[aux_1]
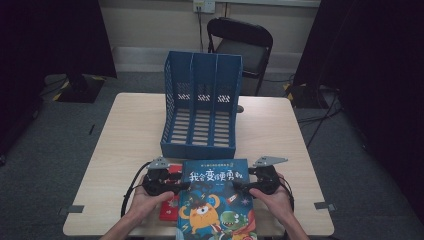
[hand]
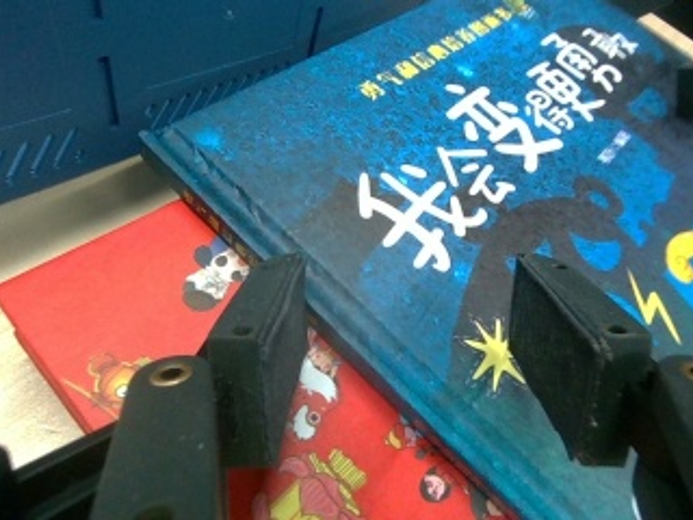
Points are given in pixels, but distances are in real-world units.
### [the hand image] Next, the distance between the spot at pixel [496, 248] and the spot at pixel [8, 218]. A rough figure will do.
5 in

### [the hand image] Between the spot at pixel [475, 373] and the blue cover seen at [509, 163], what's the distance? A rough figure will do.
3 in

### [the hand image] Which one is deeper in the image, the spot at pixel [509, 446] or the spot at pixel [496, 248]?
The spot at pixel [496, 248]

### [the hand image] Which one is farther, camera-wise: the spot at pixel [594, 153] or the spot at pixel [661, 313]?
The spot at pixel [594, 153]

